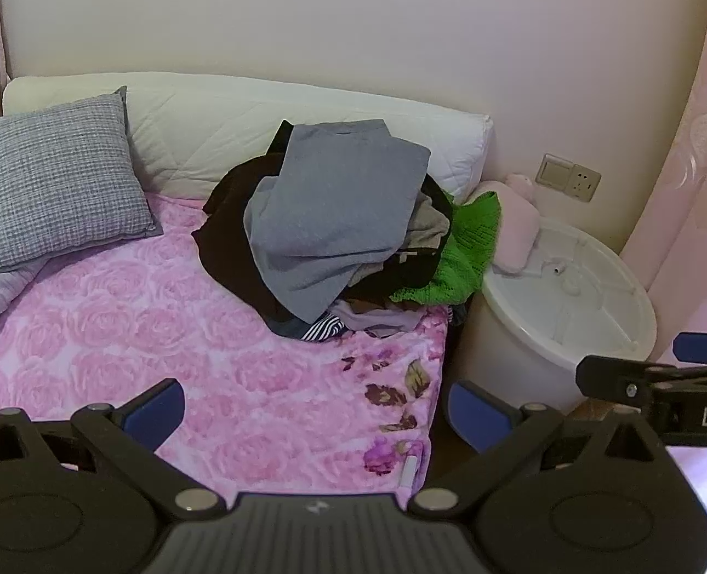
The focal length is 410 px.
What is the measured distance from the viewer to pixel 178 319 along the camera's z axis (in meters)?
0.670

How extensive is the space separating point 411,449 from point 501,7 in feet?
2.834

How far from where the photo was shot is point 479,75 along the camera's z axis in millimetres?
803

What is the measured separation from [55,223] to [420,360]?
71.8 centimetres

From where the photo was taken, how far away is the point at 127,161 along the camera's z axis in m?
0.757

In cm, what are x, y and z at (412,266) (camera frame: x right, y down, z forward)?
(9.2, -3.2, 63.6)

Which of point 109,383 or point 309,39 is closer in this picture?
point 109,383

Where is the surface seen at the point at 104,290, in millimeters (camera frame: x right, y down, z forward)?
(-479, 5, 692)

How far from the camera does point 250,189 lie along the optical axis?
2.248ft

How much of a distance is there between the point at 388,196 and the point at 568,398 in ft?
1.926

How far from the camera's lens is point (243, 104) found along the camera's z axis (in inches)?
30.11

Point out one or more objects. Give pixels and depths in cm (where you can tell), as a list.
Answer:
- grey garment (334, 211): 61.5 cm
- pink bedspread (153, 331): 64.4 cm
- pink curtain (701, 167)
- grey checked cushion (60, 178): 63.1 cm
- white round bin (564, 315): 79.6 cm

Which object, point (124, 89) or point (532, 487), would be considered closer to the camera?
point (532, 487)

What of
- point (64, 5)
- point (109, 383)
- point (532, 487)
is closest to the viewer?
point (532, 487)

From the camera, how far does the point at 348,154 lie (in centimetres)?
66.5

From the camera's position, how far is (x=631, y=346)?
0.744 metres

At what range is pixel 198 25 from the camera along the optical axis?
2.490 ft

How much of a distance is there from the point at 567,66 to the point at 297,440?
0.927 meters
